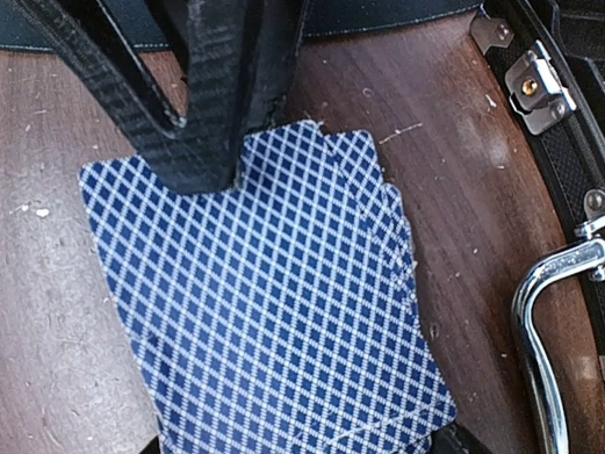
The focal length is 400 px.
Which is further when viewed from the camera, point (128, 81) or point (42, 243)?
point (42, 243)

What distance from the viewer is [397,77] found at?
0.130 metres

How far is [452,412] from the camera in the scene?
3.19 inches

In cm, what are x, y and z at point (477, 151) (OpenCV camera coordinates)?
(6.1, -2.6, 12.8)

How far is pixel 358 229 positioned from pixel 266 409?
0.149ft

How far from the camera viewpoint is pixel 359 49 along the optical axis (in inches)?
5.16

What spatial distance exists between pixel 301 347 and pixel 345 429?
20 mm

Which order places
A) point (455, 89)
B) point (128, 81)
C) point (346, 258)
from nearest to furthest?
point (128, 81), point (346, 258), point (455, 89)

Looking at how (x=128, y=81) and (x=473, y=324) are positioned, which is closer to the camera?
(x=128, y=81)

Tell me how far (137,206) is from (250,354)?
0.039 metres

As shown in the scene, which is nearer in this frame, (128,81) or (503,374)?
(128,81)

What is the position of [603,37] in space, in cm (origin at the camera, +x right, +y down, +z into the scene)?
(14.8, -9.4, 14.0)

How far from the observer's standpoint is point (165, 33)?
0.103 meters

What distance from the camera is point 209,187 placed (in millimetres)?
81

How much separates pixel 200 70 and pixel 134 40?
3.08 inches

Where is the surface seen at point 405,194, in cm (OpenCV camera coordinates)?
(3.2, -1.0, 12.0)

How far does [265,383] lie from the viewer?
0.076 meters

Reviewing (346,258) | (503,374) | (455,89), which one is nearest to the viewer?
(346,258)

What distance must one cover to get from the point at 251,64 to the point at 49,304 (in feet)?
0.290

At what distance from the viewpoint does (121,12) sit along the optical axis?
12.0 cm

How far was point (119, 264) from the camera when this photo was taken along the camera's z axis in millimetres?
75

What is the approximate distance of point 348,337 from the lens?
83mm

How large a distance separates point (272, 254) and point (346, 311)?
0.020 metres
